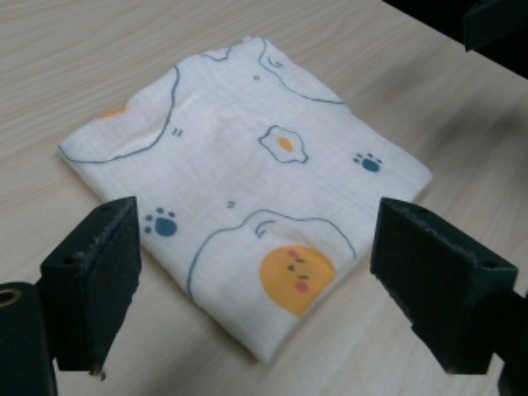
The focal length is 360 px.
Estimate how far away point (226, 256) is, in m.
0.158
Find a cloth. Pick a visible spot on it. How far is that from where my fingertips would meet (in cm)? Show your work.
Where the fingertips would meet: pixel (256, 222), depth ≈ 11.4 cm
Cloth: pixel (258, 172), depth ≈ 18.3 cm
Ahead = object depth - fingertip depth = 18.3 - 11.4 = 6.9 cm
Right of the fingertips ≈ 0.7 cm
Down from the fingertips ≈ -2.1 cm
Distance = √(ahead² + right² + down²) = √(6.9² + 0.7² + (-2.1)²) = 7.2 cm
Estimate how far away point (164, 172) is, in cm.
17.7
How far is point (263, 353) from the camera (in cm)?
13.9
